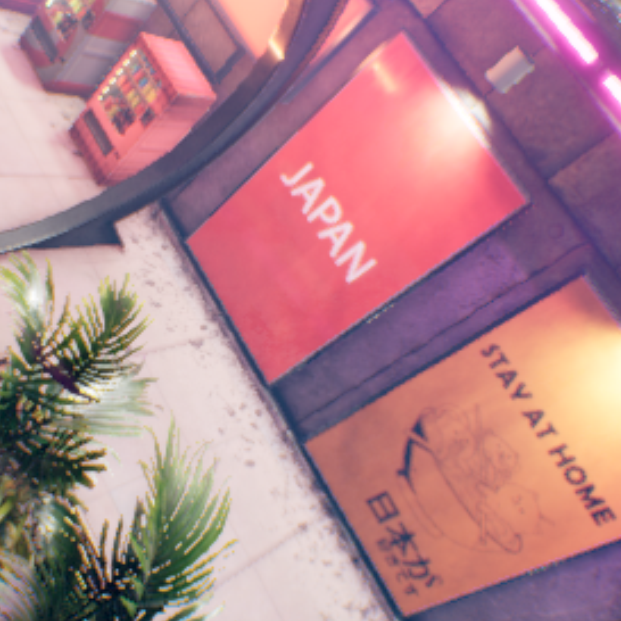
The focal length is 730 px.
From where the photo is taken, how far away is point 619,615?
29.2 feet

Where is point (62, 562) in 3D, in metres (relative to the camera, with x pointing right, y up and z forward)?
(-1.59, -1.61, 4.41)

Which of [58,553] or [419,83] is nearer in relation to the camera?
[58,553]

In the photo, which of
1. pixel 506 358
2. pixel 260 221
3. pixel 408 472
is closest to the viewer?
pixel 506 358

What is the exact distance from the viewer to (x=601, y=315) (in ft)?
27.9

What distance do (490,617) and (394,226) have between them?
16.7 feet

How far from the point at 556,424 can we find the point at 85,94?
8.65 m

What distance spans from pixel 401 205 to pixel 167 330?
3591 mm

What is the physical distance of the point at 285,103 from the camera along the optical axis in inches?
395

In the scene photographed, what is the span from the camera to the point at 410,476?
32.2 ft

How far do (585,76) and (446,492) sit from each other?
506cm

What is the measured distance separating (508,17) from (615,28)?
1.16 metres

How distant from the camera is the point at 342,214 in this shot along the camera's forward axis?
32.3ft

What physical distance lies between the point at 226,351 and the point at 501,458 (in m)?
4.07

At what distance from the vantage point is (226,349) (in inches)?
431

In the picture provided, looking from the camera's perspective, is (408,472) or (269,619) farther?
(408,472)

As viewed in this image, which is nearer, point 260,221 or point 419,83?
point 419,83

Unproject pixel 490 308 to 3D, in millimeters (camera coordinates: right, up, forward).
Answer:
(2054, 26, 9213)

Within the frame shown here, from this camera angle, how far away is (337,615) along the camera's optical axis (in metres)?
9.56

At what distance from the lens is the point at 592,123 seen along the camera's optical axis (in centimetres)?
841

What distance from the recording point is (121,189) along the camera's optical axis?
9246mm

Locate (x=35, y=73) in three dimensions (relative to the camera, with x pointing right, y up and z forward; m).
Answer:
(-4.49, 3.84, 11.24)

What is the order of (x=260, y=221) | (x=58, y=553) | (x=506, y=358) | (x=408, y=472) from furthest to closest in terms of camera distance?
(x=260, y=221) > (x=408, y=472) > (x=506, y=358) > (x=58, y=553)
